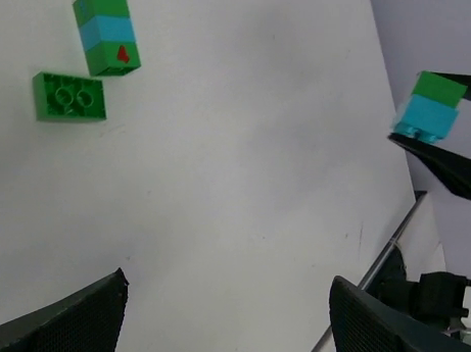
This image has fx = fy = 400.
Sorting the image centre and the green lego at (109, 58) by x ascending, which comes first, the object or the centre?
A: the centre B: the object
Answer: B: the object
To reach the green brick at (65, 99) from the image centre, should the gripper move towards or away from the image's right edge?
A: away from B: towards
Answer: A: away from
